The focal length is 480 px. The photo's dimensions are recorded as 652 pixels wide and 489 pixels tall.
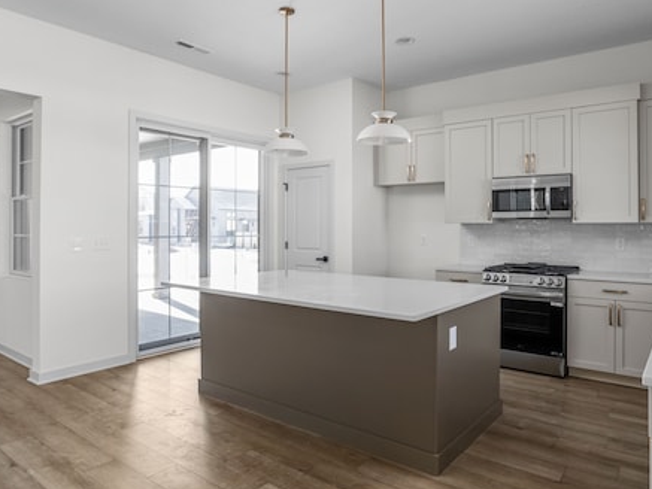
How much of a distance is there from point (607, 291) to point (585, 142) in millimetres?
1292

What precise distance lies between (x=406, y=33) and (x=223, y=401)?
3.30 m

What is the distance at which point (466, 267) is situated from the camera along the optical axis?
480 cm

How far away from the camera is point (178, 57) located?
474 cm

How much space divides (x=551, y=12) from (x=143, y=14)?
124 inches

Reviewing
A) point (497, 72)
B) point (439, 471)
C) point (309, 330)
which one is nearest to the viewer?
point (439, 471)

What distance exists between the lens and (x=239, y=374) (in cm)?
352

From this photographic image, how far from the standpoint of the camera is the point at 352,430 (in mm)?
2847

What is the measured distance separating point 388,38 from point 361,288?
2317 millimetres

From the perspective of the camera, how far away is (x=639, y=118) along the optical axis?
12.3 ft

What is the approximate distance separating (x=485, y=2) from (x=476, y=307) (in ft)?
7.31

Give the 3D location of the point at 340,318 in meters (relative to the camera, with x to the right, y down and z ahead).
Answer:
(0.10, 0.44, 2.89)

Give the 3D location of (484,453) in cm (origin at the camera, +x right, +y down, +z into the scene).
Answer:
(91, 119, 270)

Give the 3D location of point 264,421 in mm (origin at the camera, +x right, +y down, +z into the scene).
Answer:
(-398, 1174, 3264)

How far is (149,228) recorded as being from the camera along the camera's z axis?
4.92 meters

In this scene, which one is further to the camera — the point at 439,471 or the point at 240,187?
the point at 240,187

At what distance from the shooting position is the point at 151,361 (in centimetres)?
475

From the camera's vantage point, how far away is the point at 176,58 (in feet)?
15.7

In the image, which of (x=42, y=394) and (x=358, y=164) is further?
(x=358, y=164)

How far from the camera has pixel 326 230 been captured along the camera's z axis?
549cm

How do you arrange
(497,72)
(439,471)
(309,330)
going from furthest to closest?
1. (497,72)
2. (309,330)
3. (439,471)

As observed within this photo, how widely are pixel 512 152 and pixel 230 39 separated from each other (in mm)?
2767

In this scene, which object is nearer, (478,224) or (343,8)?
(343,8)
